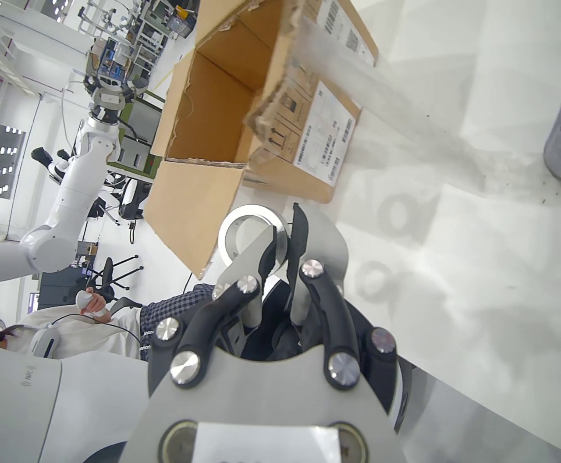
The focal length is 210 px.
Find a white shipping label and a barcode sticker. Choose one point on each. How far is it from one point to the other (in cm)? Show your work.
White shipping label: pixel (325, 130), depth ≈ 25.9 cm
Barcode sticker: pixel (346, 24), depth ≈ 23.1 cm
Offset across the image ≈ 12.2 cm
Depth offset = 25.9 - 23.1 = 2.8 cm
Total distance = sqrt(offset across the image^2 + depth offset^2) = sqrt(12.2^2 + 2.8^2) = 12.5 cm
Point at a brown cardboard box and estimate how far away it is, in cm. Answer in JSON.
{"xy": [209, 87], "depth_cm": 43.6}
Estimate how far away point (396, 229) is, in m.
0.247
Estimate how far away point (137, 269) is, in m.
2.770
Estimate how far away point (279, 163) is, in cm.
22.6
